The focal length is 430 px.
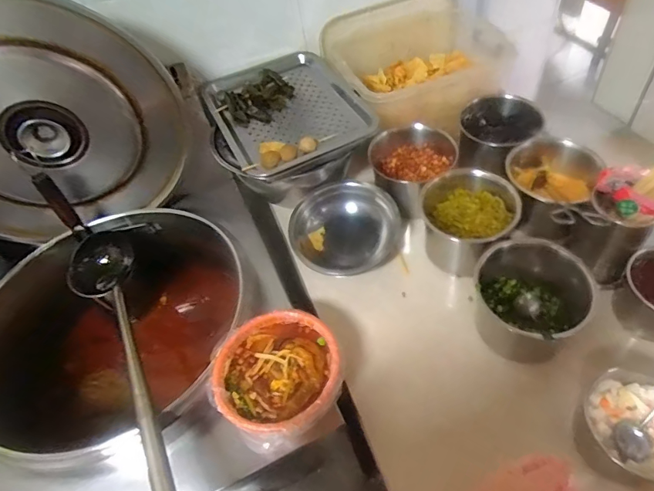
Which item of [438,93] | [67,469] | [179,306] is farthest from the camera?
[179,306]

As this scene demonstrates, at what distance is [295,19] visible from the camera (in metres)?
0.95

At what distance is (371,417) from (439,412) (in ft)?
0.37

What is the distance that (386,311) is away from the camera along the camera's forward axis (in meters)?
0.76

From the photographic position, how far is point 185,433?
2.254 ft

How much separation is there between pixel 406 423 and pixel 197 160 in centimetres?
69.0

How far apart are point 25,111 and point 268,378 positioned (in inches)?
23.19

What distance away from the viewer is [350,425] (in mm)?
685

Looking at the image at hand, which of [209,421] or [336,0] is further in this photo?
[336,0]

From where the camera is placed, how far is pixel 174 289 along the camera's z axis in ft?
3.67

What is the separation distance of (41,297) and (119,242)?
0.555 ft

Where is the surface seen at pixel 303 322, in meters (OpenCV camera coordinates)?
(-0.034, 0.124, 0.710)

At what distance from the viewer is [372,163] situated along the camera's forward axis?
2.984 ft

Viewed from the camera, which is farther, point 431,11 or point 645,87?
point 645,87

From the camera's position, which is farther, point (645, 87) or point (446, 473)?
point (645, 87)

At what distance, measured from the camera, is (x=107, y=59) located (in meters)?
1.07

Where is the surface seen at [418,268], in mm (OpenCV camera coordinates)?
(180, 45, 825)

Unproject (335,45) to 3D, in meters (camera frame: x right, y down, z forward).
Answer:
(0.025, -0.449, 0.987)

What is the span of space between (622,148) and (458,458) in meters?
2.19

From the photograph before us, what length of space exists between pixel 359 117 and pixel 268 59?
279 mm

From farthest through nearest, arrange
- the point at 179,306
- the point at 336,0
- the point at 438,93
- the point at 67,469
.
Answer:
the point at 179,306 → the point at 336,0 → the point at 438,93 → the point at 67,469

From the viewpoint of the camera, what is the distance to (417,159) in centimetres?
93.6

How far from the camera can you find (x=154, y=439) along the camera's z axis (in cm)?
59.5
